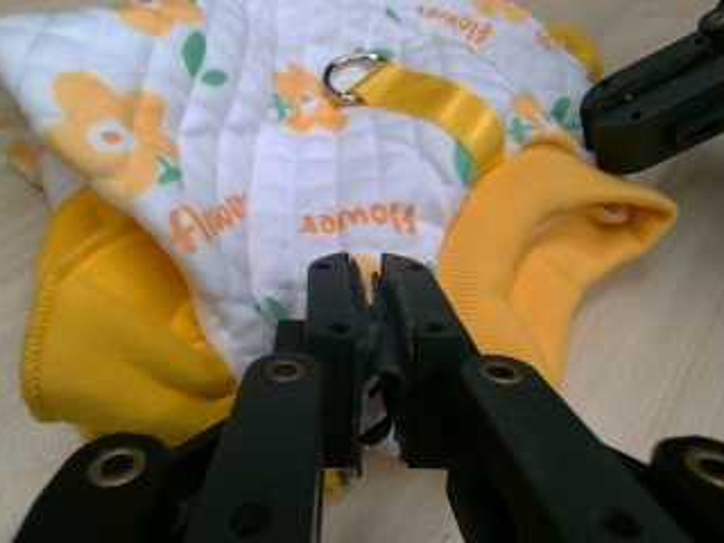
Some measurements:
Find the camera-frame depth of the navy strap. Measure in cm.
no navy strap in this image

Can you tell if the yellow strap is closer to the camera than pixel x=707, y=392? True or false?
true

